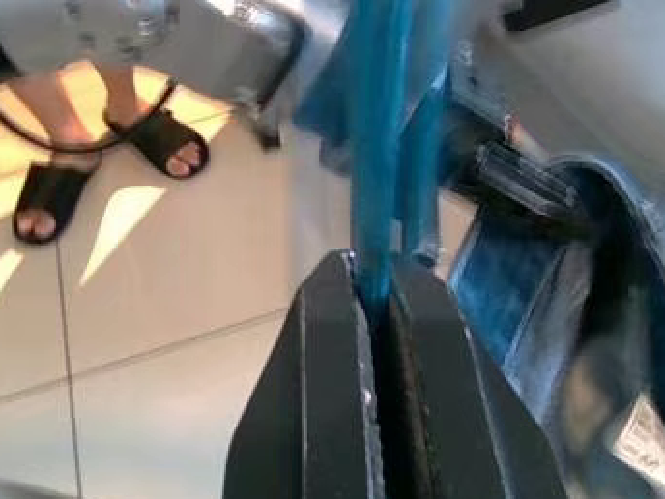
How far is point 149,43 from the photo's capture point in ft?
0.82

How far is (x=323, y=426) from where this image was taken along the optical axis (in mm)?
72

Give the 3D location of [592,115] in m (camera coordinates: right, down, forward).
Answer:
(0.287, -0.150, 0.867)

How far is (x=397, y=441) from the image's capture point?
0.255 feet

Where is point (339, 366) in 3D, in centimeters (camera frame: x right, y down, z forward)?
(0.1, 1.1, 7.8)

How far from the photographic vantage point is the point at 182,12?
24.4 cm

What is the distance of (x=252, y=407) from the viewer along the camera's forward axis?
77 millimetres

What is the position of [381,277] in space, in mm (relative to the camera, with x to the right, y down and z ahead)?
(6, 3, 92)

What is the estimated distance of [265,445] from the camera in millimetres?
73

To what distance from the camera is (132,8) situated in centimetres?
23.8

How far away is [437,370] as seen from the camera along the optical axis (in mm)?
78

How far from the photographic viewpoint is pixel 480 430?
73 mm
